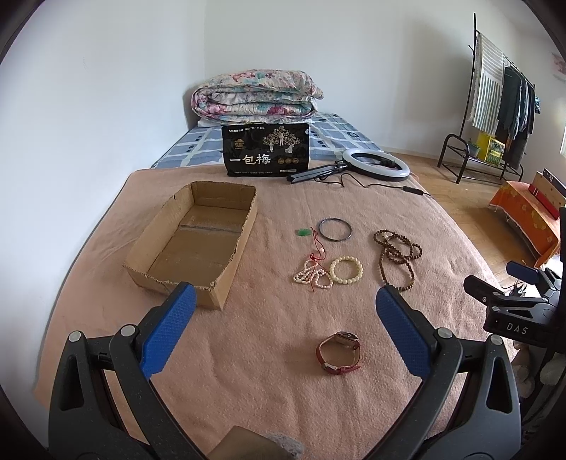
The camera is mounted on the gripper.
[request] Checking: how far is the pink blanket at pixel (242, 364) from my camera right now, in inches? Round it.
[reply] Close to 9 in.
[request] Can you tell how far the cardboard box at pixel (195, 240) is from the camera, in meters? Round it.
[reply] 0.40 m.
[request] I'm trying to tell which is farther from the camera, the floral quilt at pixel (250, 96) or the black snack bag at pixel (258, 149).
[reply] The floral quilt, I'd say.
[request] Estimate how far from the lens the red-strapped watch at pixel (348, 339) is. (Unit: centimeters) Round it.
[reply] 25 cm, roughly.
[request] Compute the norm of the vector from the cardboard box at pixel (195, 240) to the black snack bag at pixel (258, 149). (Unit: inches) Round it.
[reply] approx 12 in
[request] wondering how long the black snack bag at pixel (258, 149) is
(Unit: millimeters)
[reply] close to 236 mm
